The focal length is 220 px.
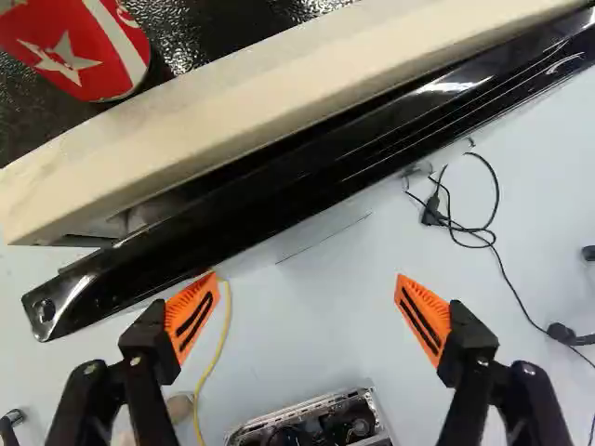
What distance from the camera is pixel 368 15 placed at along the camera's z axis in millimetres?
136

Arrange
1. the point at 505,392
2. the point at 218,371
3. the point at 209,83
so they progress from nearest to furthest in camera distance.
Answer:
1. the point at 505,392
2. the point at 209,83
3. the point at 218,371

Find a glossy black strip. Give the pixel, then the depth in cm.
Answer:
(307,186), 15.8 cm

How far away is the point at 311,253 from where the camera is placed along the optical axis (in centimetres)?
92.1

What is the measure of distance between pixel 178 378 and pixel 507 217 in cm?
150.7

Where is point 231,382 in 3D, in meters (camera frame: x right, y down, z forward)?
(-0.298, 0.590, 0.874)

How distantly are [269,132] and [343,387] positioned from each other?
997 mm

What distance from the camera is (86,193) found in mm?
131

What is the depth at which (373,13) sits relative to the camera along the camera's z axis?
0.446 ft

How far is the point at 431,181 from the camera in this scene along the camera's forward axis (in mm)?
951

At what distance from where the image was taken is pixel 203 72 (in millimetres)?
136

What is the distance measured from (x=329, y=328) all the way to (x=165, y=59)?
0.917 metres

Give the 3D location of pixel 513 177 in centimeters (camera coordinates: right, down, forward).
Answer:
(89.5, -24.0, 94.2)

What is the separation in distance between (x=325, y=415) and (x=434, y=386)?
1.461 ft

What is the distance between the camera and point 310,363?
877mm

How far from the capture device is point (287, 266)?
35.84 inches

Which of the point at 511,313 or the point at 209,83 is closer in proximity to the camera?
the point at 209,83

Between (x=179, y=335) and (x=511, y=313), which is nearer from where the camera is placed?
(x=179, y=335)
